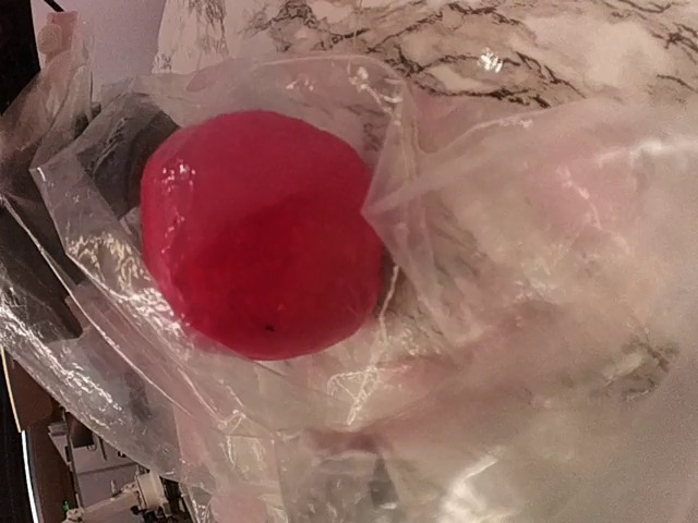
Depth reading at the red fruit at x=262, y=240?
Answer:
About 87 millimeters.
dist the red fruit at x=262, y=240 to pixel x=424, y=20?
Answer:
About 79 millimeters.
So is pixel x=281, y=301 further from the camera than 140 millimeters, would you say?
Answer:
No.
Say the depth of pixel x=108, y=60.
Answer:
About 492 millimeters.
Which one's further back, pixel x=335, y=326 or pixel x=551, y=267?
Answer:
Pixel x=335, y=326.
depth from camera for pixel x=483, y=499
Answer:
About 90 millimeters.
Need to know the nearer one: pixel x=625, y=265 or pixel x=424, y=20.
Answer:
Pixel x=625, y=265.
